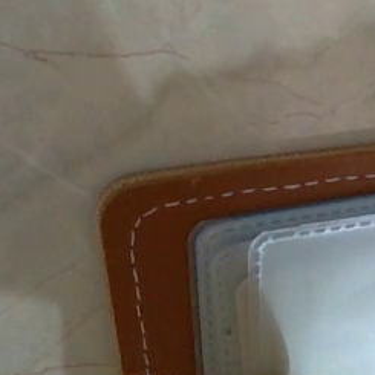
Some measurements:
Q1. Let me know the depth of pixel (320, 178). Answer in inches.
A1. ~3.1 inches.

Q2. Let me know the depth of pixel (3, 75). Answer in inches.
A2. ~2.7 inches.

Q3. Let me know the depth of pixel (83, 49). Answer in inches.
A3. ~2.7 inches.

Q4. Let me know the depth of pixel (193, 183). Answer in inches.
A4. ~3.0 inches.

